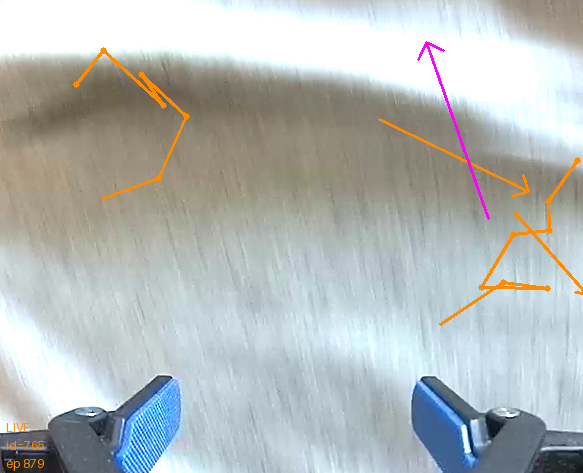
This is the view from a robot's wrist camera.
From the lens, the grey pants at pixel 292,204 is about 22.4 cm away.
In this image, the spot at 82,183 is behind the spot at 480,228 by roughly 4.2 cm.
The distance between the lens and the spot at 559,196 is 19.9 cm.
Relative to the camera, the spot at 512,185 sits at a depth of 20.4 cm.
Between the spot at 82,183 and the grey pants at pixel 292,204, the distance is 11.0 cm.
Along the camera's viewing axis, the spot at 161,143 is 24.2 cm out.
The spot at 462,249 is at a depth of 20.5 cm.
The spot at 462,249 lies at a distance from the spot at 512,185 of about 3.6 cm.
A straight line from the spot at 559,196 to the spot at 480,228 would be 3.9 cm long.
